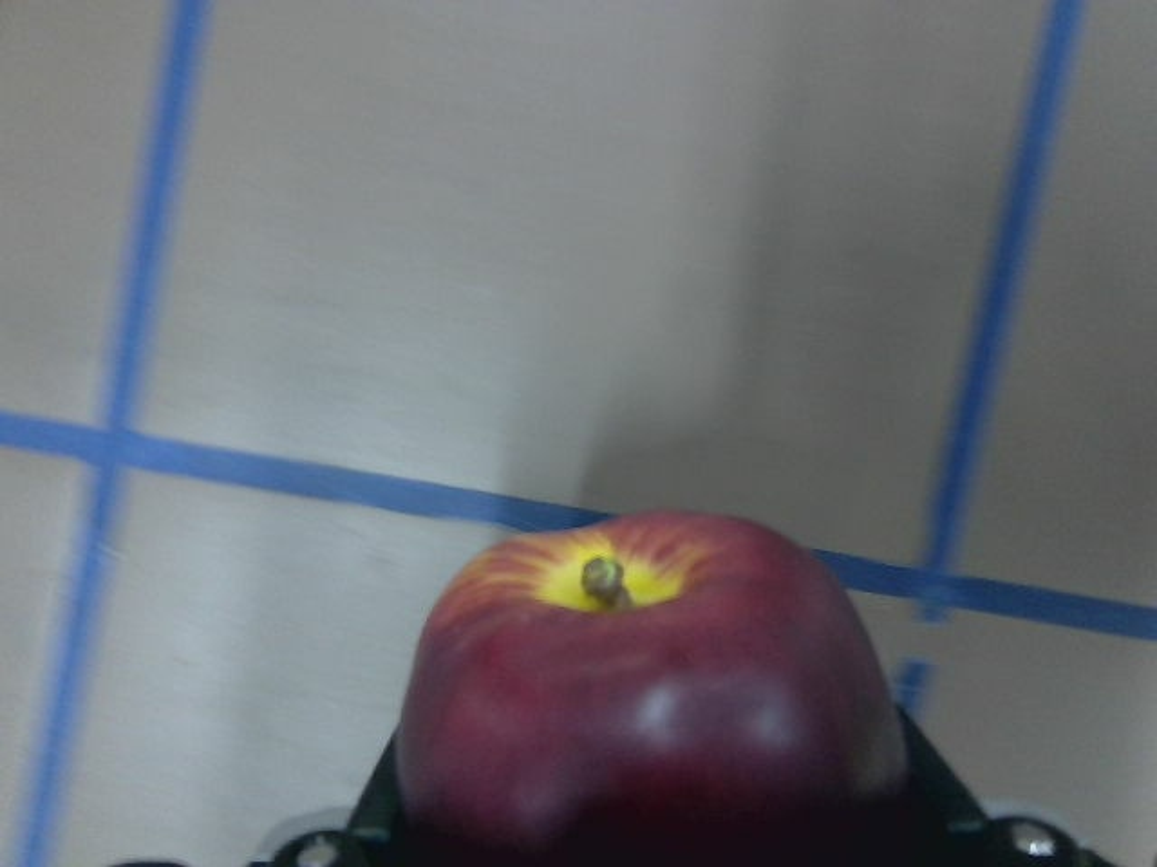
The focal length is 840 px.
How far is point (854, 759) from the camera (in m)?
0.14
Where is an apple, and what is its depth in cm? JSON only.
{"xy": [648, 681], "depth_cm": 13.6}
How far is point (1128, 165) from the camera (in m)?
0.24
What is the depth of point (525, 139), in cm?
23.4
